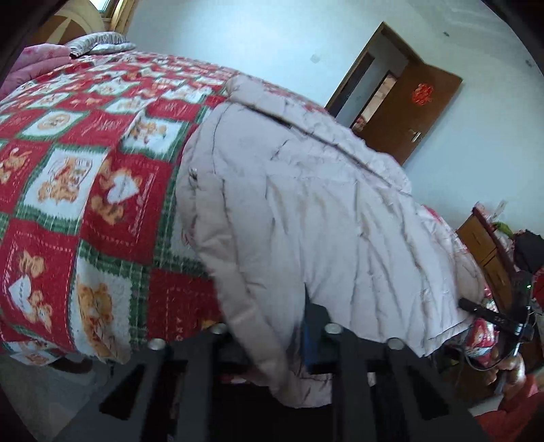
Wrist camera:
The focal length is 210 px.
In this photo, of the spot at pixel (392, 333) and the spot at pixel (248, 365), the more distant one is the spot at pixel (392, 333).
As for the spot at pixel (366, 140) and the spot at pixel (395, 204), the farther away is the spot at pixel (366, 140).
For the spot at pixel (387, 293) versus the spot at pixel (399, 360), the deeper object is the spot at pixel (387, 293).
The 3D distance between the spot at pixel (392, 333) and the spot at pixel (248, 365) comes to 4.7 inches.
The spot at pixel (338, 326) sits 3.2 inches from the camera.
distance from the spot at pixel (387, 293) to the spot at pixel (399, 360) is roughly 4.0 inches
